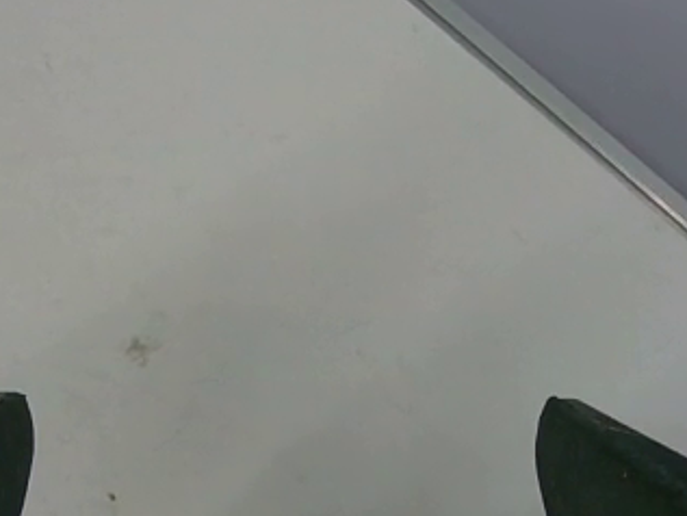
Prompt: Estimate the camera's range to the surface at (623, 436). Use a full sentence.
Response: Seen from the camera, the surface at (623, 436) lies at a depth of 12.1 cm.

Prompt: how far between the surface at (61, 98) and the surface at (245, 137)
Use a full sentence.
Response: Taking depth into account, the surface at (61, 98) and the surface at (245, 137) are 7.5 cm apart.

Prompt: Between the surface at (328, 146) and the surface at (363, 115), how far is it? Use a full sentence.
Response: From the surface at (363, 115) to the surface at (328, 146) it is 2.1 cm.

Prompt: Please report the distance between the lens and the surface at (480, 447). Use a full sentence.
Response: The distance from the camera to the surface at (480, 447) is 28.3 cm.

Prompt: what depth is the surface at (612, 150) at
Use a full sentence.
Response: In camera coordinates, the surface at (612, 150) has a depth of 35.7 cm.

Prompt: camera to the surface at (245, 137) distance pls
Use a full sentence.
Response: Seen from the camera, the surface at (245, 137) lies at a depth of 33.5 cm.

